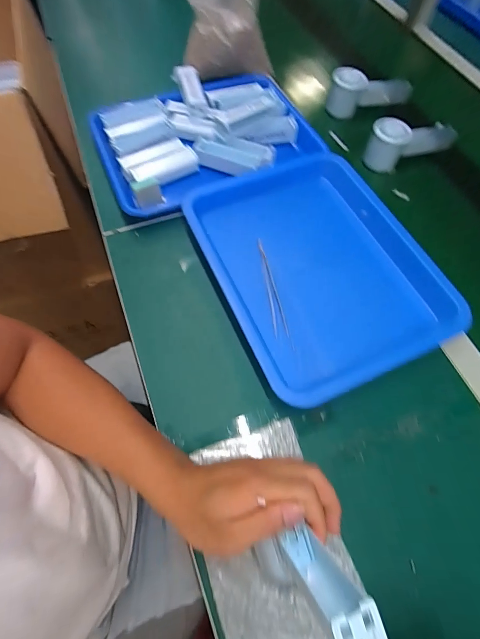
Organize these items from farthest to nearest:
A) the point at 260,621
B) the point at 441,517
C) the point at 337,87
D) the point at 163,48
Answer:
the point at 163,48 > the point at 337,87 > the point at 441,517 > the point at 260,621

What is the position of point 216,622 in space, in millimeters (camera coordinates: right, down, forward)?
(-20, 256, 269)

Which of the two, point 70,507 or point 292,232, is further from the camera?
point 292,232

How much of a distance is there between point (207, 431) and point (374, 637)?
217mm

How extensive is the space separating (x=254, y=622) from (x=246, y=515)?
10.6 centimetres

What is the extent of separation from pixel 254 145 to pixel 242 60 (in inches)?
8.90

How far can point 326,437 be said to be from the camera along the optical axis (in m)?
0.347

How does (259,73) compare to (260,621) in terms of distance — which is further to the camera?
(259,73)

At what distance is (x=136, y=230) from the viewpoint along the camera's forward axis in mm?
455

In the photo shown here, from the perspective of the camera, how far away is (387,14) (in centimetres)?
83.0

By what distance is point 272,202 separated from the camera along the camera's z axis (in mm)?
491

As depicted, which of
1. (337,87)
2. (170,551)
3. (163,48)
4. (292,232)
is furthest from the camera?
(163,48)

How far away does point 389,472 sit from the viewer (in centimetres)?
34.0

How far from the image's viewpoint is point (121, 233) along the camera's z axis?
453 mm

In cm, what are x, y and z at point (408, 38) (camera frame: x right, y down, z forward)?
(42.1, -70.4, 79.6)

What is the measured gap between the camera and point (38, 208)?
55.7cm

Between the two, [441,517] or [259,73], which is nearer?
[441,517]

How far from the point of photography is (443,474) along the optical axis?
33.9 centimetres

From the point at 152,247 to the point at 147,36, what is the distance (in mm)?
1047

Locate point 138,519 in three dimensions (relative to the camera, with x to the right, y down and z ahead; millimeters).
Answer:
(-137, 269, 428)

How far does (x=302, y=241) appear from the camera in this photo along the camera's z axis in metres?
0.504

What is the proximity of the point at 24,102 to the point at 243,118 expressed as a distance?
0.301 m

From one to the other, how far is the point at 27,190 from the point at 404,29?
0.976 meters
